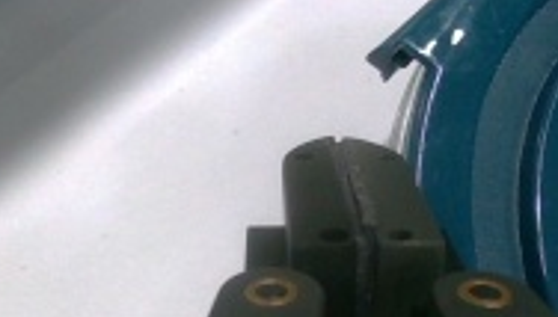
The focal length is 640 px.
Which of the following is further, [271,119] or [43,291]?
[271,119]

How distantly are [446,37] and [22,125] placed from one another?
10.6cm

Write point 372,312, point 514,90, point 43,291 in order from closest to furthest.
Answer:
point 372,312
point 514,90
point 43,291

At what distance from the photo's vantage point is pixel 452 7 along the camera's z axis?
4.19 inches

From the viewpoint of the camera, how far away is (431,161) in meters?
0.100

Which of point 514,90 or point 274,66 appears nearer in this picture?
point 514,90

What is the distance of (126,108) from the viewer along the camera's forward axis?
16.5cm

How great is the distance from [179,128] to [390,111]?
57mm

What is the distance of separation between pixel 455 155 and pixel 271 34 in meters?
0.090

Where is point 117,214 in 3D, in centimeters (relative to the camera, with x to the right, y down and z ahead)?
(-3.9, 1.4, 15.6)

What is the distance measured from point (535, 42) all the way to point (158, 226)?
3.70 inches

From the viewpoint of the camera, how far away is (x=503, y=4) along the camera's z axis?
0.351ft

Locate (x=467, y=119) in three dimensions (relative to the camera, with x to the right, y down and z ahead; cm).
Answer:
(3.0, -0.6, 10.2)

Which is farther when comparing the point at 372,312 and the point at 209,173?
the point at 209,173

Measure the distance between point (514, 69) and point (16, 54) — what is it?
12.1 cm

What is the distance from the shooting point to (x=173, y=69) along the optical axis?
17.1 centimetres

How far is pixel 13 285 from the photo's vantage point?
14.6 centimetres

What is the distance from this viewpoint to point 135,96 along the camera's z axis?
16.7cm

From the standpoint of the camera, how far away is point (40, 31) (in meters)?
0.169

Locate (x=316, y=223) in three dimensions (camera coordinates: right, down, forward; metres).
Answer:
(0.005, 0.009, 0.089)

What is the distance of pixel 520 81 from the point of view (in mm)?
104

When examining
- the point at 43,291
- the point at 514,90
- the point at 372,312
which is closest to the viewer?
the point at 372,312

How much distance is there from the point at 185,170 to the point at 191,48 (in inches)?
1.34
